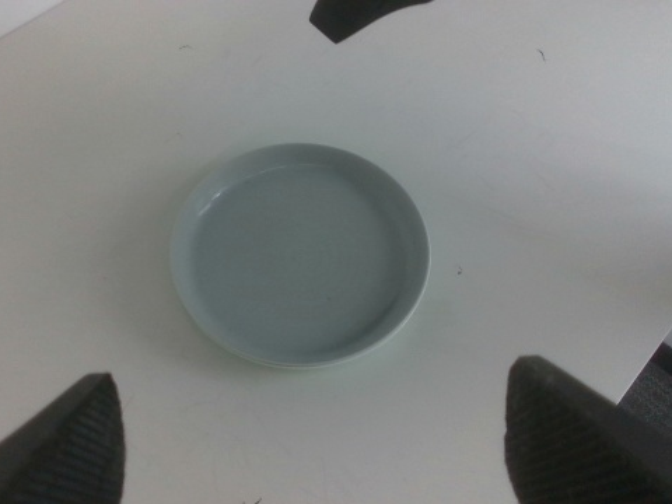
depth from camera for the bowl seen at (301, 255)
48.5 cm

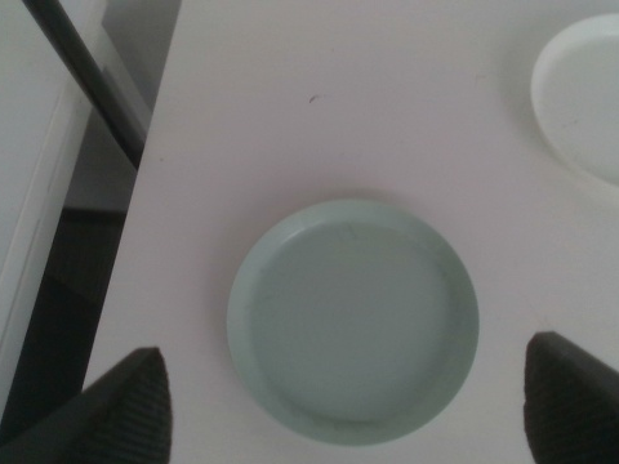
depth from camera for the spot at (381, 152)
50.4 cm

